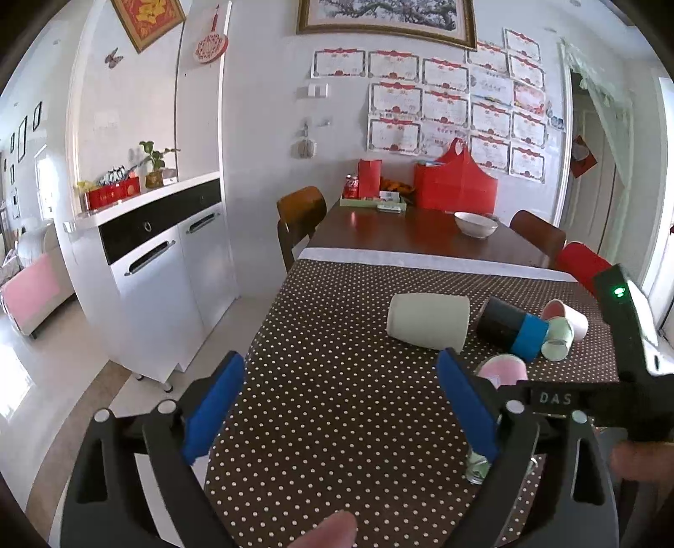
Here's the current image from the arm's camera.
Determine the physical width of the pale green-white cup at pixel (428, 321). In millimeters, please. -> 76 mm
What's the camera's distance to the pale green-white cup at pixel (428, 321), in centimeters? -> 32.2 cm
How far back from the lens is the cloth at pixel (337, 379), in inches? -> 12.1 in
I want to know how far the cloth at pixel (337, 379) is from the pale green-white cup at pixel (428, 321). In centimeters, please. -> 13.9 cm
